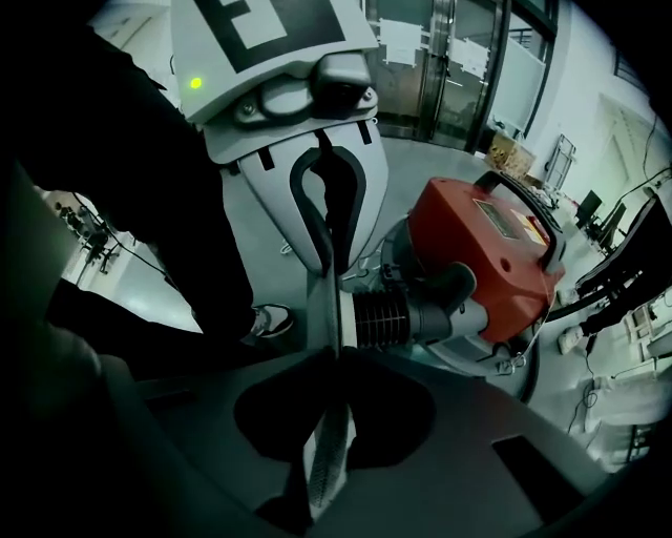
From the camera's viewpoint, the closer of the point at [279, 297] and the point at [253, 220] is the point at [279, 297].
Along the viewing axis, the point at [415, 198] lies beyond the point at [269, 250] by 20.9 cm.
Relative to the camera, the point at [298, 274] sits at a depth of 67.3 cm.
